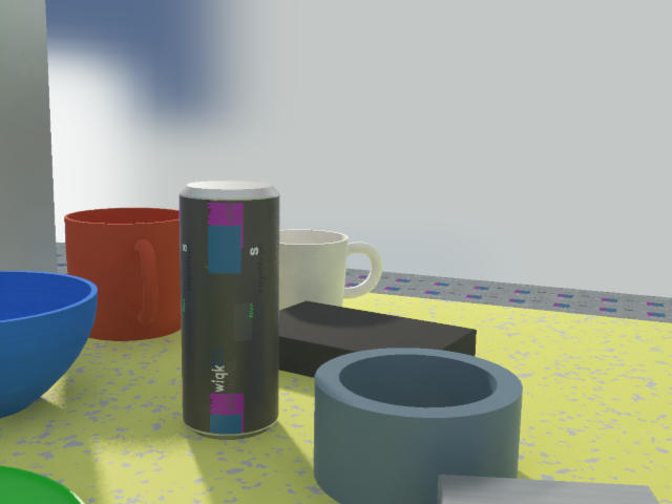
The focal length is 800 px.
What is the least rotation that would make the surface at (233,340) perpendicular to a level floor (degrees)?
0°.
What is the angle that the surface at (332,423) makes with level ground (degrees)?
90°.
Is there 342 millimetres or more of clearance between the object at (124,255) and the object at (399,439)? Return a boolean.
False
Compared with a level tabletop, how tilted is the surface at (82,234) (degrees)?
90°.
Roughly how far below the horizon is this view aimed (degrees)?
10°.
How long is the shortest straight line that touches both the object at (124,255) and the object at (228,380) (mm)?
114 millimetres.
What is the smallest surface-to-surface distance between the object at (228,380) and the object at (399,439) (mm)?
36 millimetres.
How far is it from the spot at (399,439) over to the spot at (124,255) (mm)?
311 millimetres.
